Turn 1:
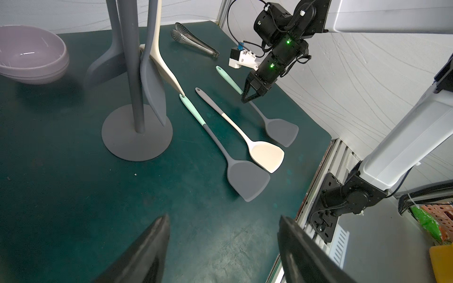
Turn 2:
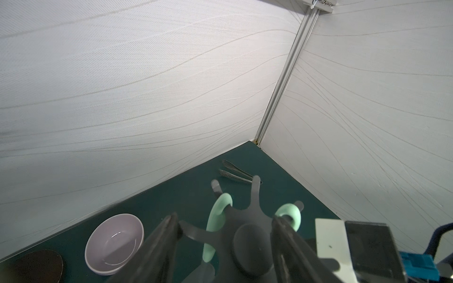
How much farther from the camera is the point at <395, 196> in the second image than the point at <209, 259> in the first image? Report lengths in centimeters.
20.9 cm.
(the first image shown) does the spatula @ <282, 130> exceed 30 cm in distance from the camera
Yep.
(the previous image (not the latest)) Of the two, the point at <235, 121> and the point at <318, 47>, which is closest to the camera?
The point at <235, 121>.
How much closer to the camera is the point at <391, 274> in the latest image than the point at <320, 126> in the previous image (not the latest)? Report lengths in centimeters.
54.3 cm.
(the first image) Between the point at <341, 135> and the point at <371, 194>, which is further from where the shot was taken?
The point at <341, 135>.
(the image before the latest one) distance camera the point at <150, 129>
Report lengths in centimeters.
Roughly 36.0 cm.
